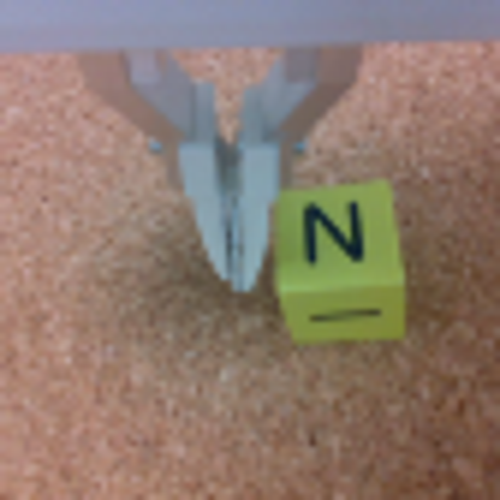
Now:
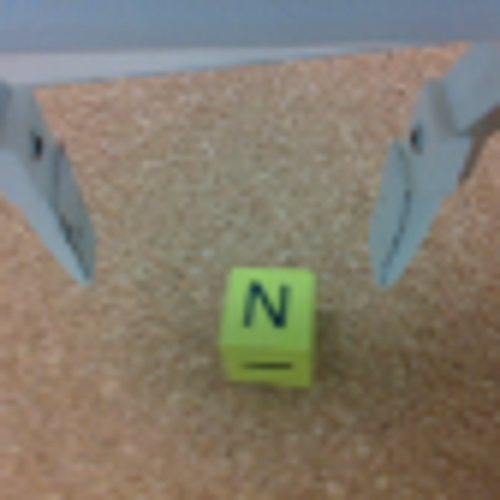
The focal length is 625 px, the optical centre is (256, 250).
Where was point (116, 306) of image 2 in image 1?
[130, 274]
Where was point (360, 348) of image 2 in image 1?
[459, 277]
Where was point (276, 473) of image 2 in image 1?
[383, 456]
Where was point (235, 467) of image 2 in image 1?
[325, 456]
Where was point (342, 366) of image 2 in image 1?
[441, 303]
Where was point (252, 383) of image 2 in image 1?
[326, 343]
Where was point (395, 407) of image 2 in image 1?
out of view
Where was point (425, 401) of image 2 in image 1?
out of view
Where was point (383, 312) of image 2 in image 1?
[481, 228]
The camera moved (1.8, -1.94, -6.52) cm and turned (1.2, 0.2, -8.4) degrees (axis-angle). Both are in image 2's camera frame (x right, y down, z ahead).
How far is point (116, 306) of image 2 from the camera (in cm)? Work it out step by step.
In image 1: (130, 274)
Lens distortion: small
Without the rotation = (130, 274) rotated by (-1.2, -0.2, 8.4) degrees = (125, 268)
Parallax in y = 268 - 306 = -38 px
Pixels from centre = 268 - 250 = 18 px
Depth = (focal length * move down - pixels from centre * move ahead) / parallax = (625 * (-1.94) - 18 * (-6.52)) / (-38) = (-1212.5 - (-117.36)) / (-38) = -1095.14 / (-38) = 28.8 cm
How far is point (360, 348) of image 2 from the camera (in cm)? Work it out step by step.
In image 1: (459, 277)
Lens distortion: small
Without the rotation = (459, 277) rotated by (-1.2, -0.2, 8.4) degrees = (450, 319)
Parallax in x = 450 - 360 = 90 px
Pixels from centre = 450 - 256 = 194 px
Depth = (focal length * move right - pixels from centre * move ahead) / parallax = (625 * 1.8 - 194 * (-6.52)) / 90 = (1125 - (-1264.88)) / 90 = 2389.88 / 90 = 26.6 cm
